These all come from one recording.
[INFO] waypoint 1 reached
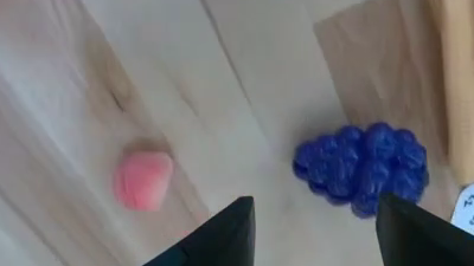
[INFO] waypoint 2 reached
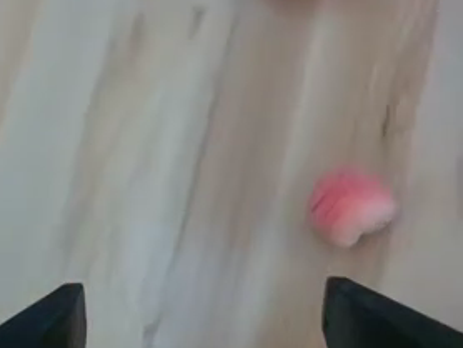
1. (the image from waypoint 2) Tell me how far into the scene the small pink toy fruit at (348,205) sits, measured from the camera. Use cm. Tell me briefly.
About 17.5 cm from the camera.
